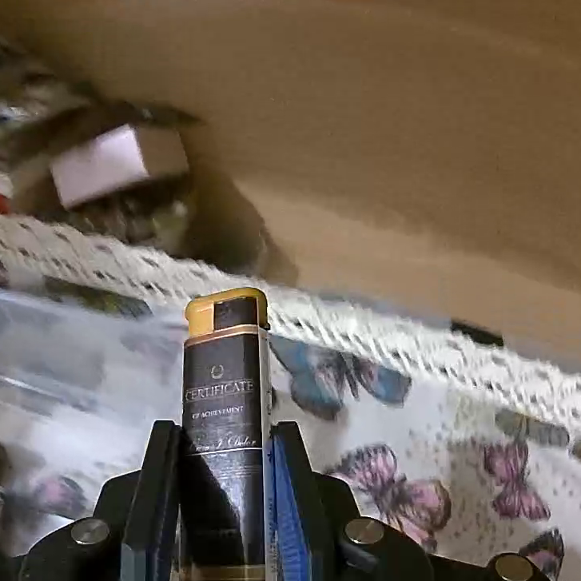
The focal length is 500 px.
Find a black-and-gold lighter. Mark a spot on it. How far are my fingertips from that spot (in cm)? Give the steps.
Where the fingertips would meet: pixel (224, 455), depth: about 12.9 cm
Black-and-gold lighter: pixel (226, 483), depth: about 10.9 cm
Ahead = object depth - fingertip depth = 10.9 - 12.9 = -2.0 cm
Right of the fingertips: about 0.0 cm
Down from the fingertips: about 0.1 cm
Distance = sqrt(ahead^2 + right^2 + down^2) = sqrt((-2.0)^2 + 0.0^2 + 0.1^2) = 2.0 cm
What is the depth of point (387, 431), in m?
0.259
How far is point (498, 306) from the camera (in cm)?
33.0
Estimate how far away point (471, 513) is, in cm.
21.9
